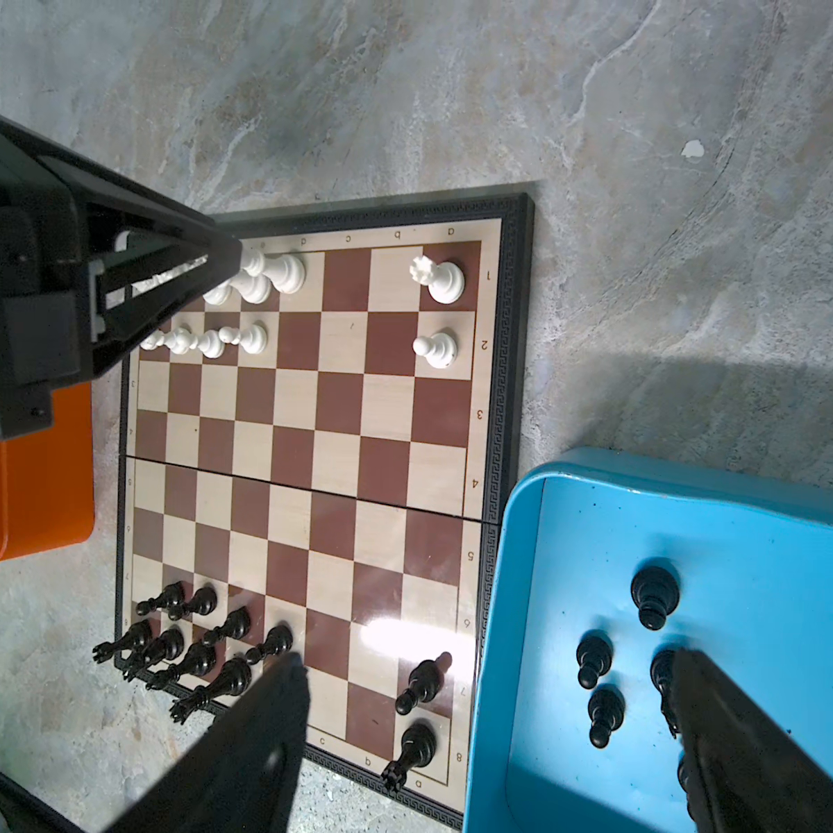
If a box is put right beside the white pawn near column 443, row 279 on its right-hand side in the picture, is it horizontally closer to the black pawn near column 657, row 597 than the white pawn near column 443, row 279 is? yes
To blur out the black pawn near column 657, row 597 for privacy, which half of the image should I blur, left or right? right
